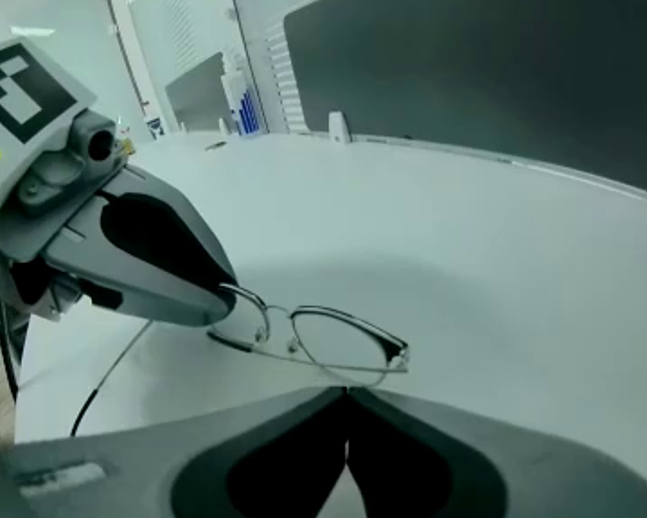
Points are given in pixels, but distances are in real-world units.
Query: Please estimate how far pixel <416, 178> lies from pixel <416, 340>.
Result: I'd say 22.2 cm.
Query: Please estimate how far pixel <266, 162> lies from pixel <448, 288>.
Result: I'd say 41.7 cm.
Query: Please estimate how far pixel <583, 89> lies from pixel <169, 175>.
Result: I'd say 77.0 cm.
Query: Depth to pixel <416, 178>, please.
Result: It's 31.3 cm away.
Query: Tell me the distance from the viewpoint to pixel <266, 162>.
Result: Approximately 48.9 cm.
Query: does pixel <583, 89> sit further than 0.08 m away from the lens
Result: yep
